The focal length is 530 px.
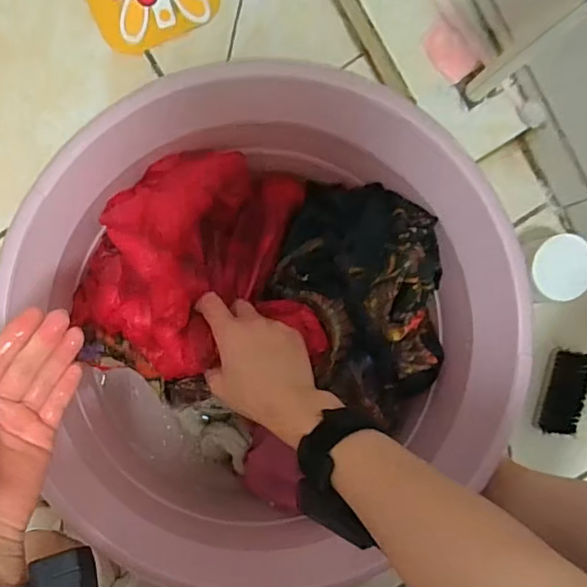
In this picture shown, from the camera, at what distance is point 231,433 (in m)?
0.534

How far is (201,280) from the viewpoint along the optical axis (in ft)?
1.619

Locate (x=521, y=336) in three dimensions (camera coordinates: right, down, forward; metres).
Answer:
(0.191, 0.042, 0.489)

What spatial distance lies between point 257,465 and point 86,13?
0.526 metres

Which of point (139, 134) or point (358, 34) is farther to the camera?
point (358, 34)

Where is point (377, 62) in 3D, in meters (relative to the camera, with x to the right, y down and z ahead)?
(0.084, -0.241, 0.651)

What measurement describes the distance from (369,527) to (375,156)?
12.92 inches

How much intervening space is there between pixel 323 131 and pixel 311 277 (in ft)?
0.423

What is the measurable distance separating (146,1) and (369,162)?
0.324 m

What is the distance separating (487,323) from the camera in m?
0.510

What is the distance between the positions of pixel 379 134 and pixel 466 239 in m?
0.118

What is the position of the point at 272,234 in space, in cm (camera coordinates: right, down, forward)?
(-2.4, -5.2, 53.1)

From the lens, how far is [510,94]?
2.167 ft

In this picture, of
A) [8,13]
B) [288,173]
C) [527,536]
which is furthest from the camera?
[8,13]

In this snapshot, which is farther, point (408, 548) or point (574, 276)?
point (574, 276)

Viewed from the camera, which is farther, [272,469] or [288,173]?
[288,173]

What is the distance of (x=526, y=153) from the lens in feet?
2.280

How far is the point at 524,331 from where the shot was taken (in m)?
0.489

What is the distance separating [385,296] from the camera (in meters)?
0.474

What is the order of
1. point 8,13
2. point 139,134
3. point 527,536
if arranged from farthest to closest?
1. point 8,13
2. point 139,134
3. point 527,536

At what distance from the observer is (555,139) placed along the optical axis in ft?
2.144

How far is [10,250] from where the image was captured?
42.1cm

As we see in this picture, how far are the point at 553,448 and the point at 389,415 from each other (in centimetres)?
26.0
